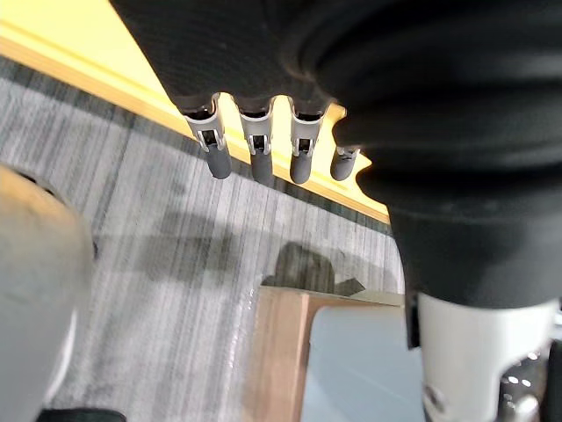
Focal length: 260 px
Prompt: From the camera, how far is point x=185, y=251?
Response: 56.7 cm

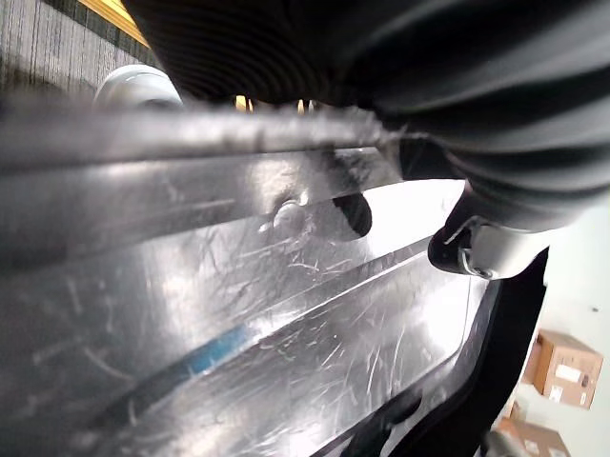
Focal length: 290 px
Prompt: From the camera, how far is point x=270, y=73?
Response: 7.3 cm

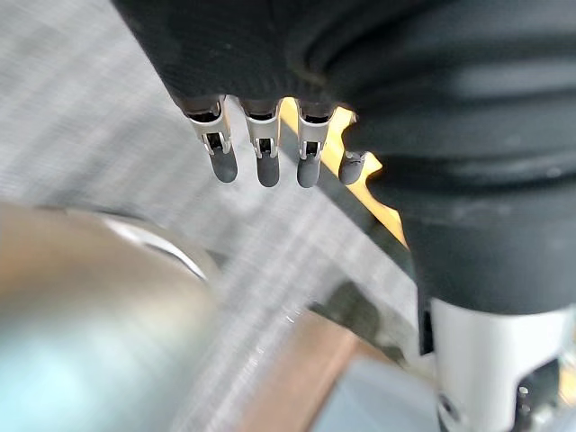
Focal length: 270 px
Prompt: From the camera, how far is point x=320, y=344?
Response: 55.3 cm

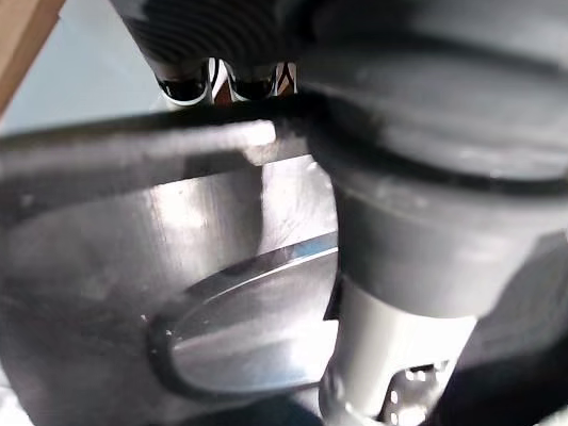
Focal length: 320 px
Prompt: From the camera, how far is point x=80, y=377?
Response: 14.6 cm

